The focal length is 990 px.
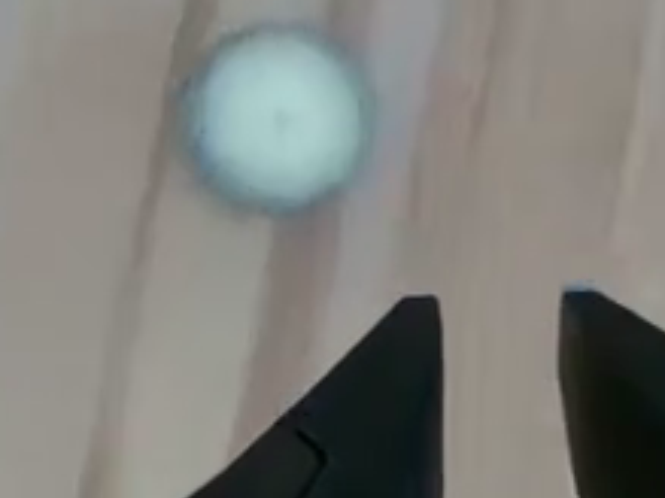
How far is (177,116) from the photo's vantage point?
13.52 inches

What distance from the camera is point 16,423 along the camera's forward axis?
0.335 m

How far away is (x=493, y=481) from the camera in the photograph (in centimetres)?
38.9

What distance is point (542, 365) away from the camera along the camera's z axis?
0.392m

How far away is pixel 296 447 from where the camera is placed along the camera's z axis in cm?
7.2

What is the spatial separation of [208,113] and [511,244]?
0.133 m

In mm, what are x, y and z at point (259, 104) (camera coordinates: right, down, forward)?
(-24, -49, 330)

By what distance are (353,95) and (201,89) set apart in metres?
0.054

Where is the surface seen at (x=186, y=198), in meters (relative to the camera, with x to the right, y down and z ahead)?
(-0.050, -0.018, 0.347)

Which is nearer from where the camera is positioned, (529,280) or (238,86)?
(238,86)

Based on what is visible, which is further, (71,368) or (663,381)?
(71,368)

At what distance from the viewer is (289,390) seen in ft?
1.187

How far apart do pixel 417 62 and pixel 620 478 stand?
11.73 inches

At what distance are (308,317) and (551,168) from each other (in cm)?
11.4

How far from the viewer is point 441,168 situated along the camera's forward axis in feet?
1.227

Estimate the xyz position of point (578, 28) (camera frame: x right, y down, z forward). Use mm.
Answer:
(100, -90, 388)

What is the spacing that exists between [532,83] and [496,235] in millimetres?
62

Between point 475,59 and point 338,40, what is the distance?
56 millimetres

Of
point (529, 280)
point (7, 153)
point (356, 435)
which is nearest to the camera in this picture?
point (356, 435)

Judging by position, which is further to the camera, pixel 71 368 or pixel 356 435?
pixel 71 368

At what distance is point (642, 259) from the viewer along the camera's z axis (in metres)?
0.404

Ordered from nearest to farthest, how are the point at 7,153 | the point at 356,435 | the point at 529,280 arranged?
the point at 356,435 → the point at 7,153 → the point at 529,280

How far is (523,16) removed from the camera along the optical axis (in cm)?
38.1
